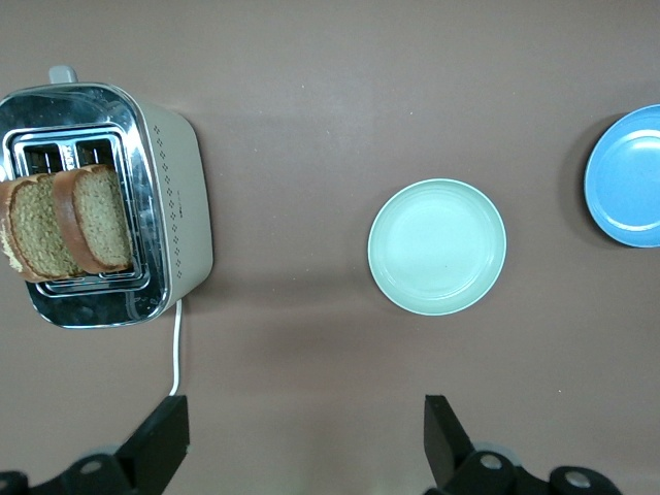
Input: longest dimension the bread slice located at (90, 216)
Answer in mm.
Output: 99 millimeters
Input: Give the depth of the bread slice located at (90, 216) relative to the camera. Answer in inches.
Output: 14.7 inches
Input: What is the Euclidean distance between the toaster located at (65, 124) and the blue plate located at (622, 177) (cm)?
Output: 70.0 centimeters
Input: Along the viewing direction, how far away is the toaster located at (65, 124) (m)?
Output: 0.385 meters
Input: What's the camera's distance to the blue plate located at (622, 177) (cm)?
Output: 56.8 centimeters
